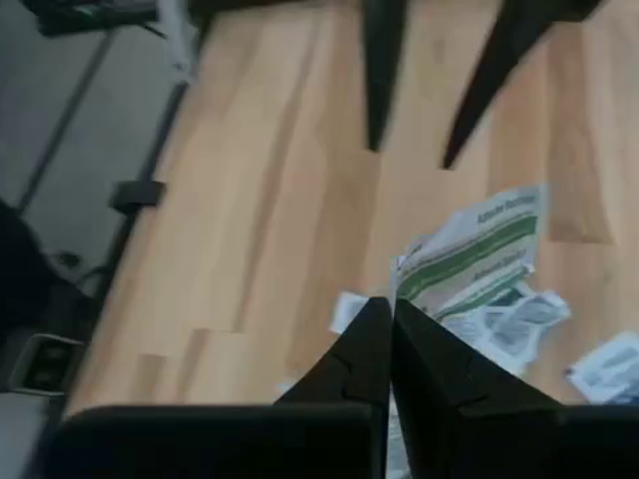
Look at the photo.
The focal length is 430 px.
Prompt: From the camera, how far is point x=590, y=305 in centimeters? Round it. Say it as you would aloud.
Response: twenty-six centimetres

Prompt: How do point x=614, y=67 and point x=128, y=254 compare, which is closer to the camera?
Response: point x=614, y=67

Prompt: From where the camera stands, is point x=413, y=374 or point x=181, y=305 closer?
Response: point x=413, y=374

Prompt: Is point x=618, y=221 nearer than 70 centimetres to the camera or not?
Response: yes

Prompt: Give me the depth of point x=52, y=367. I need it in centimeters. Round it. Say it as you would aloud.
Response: thirty-seven centimetres

